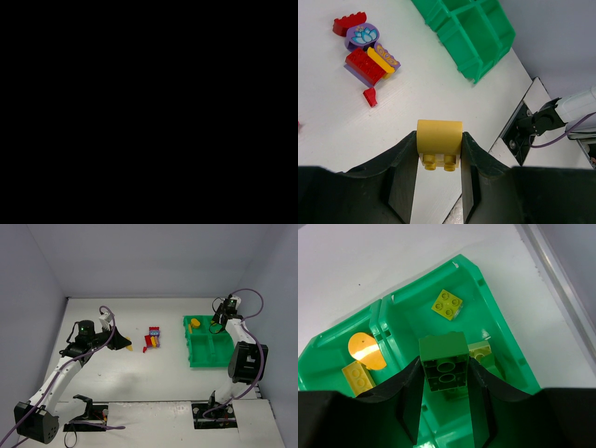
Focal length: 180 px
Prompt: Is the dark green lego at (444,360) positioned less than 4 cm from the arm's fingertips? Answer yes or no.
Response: Yes

